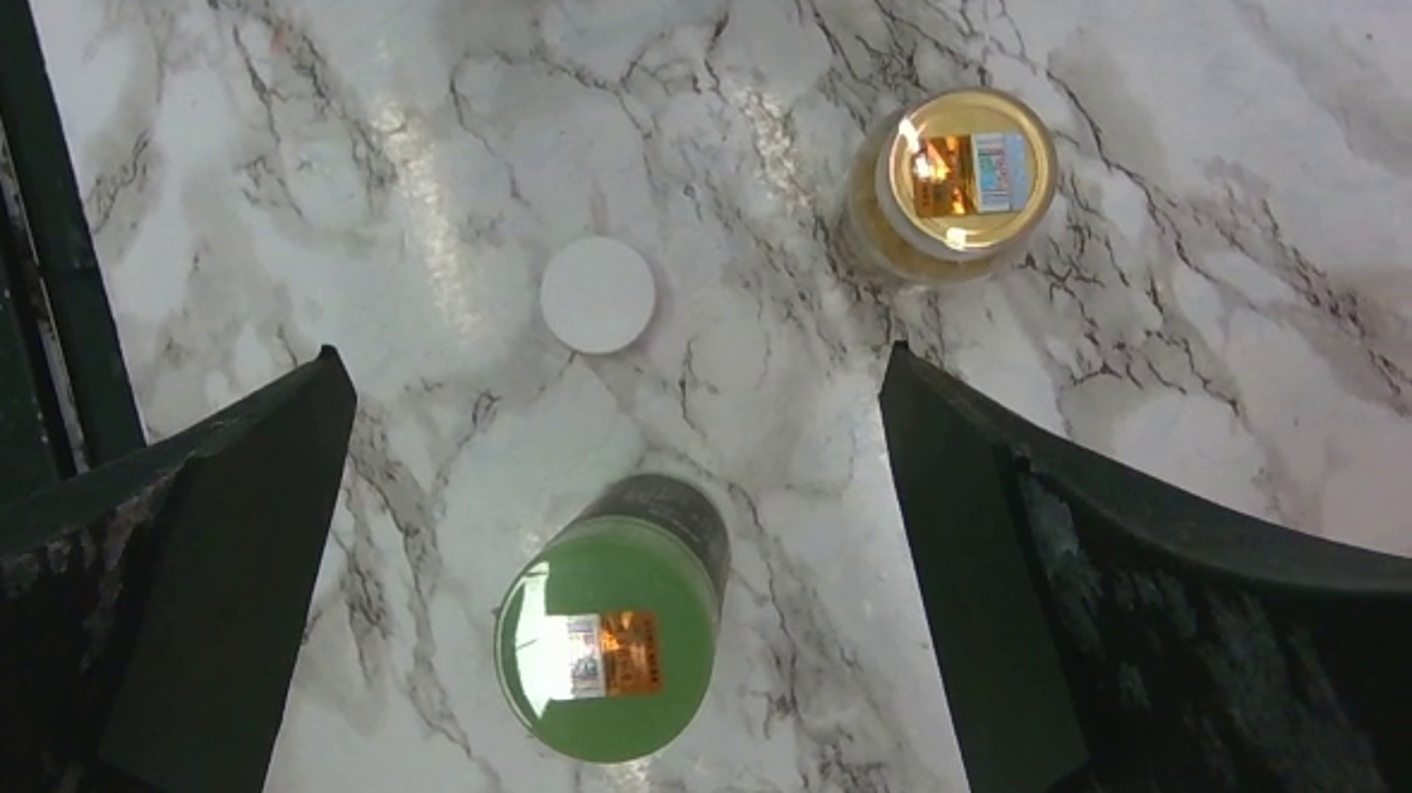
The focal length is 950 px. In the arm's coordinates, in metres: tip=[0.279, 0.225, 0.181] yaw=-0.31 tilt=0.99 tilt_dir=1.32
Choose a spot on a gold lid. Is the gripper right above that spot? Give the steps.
Gold lid: at (967, 171)
Where the gripper would land: (684, 376)
Gap right in the picture ≈ 0.072 m
Gap up in the picture ≈ 0.046 m
Picture right, in the arm's axes = (cos(yaw), sin(yaw)) = (cos(-0.31), sin(-0.31)) = (0.952, -0.305)
Picture up, in the arm's axes = (-sin(yaw), cos(yaw)) = (0.305, 0.952)
Move = gap right · picture right + gap up · picture up = 0.072 · (0.952, -0.305) + 0.046 · (0.305, 0.952) = (0.083, 0.022) m
New position = tip + move = (0.279, 0.225) + (0.083, 0.022) = (0.362, 0.247) m
Distance to move = √(0.083² + 0.022²) = 0.086 m
Lined up (within 0.02 m)? 0.086 ≥ 0.02, so no
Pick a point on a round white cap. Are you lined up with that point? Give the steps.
Round white cap: at (600, 286)
Where the gripper would land: (684, 376)
Gap right in the picture ≈ -0.026 m
Gap up in the picture ≈ 0.029 m
Picture right, in the arm's axes = (cos(yaw), sin(yaw)) = (cos(-0.31), sin(-0.31)) = (0.952, -0.305)
Picture up, in the arm's axes = (-sin(yaw), cos(yaw)) = (0.305, 0.952)
Move = gap right · picture right + gap up · picture up = -0.026 · (0.952, -0.305) + 0.029 · (0.305, 0.952) = (-0.016, 0.036) m
New position = tip + move = (0.279, 0.225) + (-0.016, 0.036) = (0.263, 0.261) m
Distance to move = √((-0.016)² + 0.036²) = 0.039 m
Lined up (within 0.02 m)? 0.039 ≥ 0.02, so no
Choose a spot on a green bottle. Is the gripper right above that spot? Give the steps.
Green bottle: at (610, 616)
Where the gripper would land: (684, 376)
Gap right in the picture ≈ -0.011 m
Gap up in the picture ≈ -0.052 m
Picture right, in the arm's axes = (cos(yaw), sin(yaw)) = (cos(-0.31), sin(-0.31)) = (0.952, -0.305)
Picture up, in the arm's axes = (-sin(yaw), cos(yaw)) = (0.305, 0.952)
Move = gap right · picture right + gap up · picture up = -0.011 · (0.952, -0.305) + (-0.052) · (0.305, 0.952) = (-0.026, -0.046) m
New position = tip + move = (0.279, 0.225) + (-0.026, -0.046) = (0.253, 0.179) m
Distance to move = √((-0.026)² + (-0.046)²) = 0.053 m
Lined up (within 0.02 m)? 0.053 ≥ 0.02, so no
